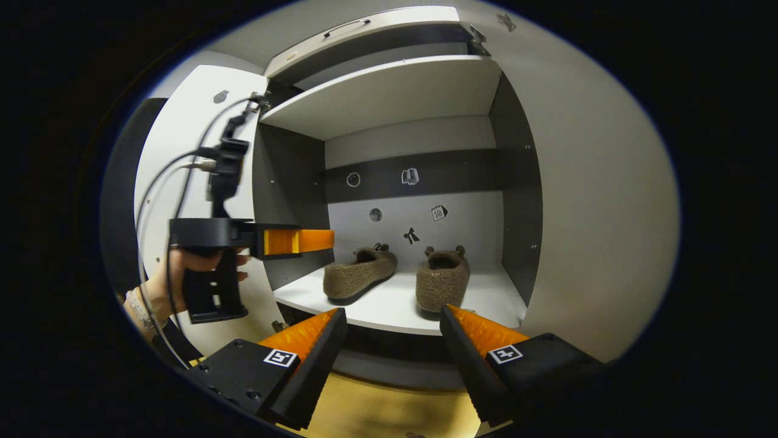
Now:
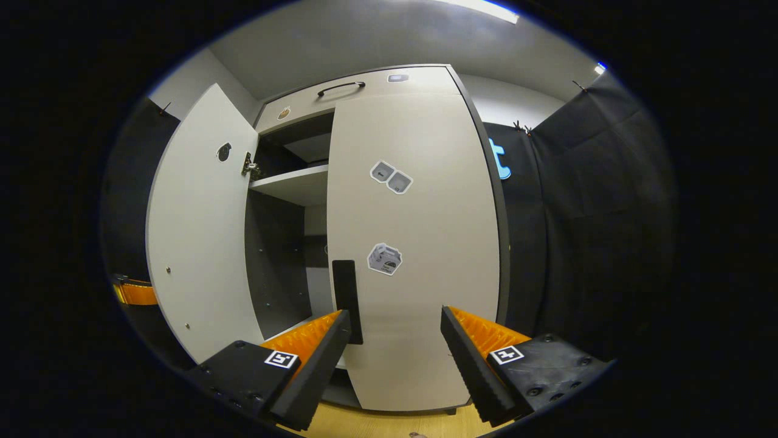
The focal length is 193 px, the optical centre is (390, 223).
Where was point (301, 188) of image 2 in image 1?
[315, 115]
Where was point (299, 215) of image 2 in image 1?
[319, 149]
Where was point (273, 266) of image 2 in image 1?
[287, 201]
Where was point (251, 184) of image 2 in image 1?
[260, 118]
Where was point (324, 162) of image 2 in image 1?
hidden
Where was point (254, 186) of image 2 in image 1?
[264, 118]
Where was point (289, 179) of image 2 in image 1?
[299, 102]
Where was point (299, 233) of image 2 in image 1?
[319, 168]
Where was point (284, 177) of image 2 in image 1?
[294, 102]
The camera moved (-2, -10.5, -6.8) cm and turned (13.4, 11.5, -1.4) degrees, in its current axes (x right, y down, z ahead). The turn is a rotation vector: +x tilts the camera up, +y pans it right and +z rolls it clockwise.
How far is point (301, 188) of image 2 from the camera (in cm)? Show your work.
Same point in image 1: (315, 115)
Lens distortion: too large to triangulate
Estimated depth: about 44.2 cm
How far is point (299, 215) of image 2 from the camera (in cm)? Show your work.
Same point in image 1: (319, 149)
Lens distortion: too large to triangulate
Estimated depth: about 59.7 cm
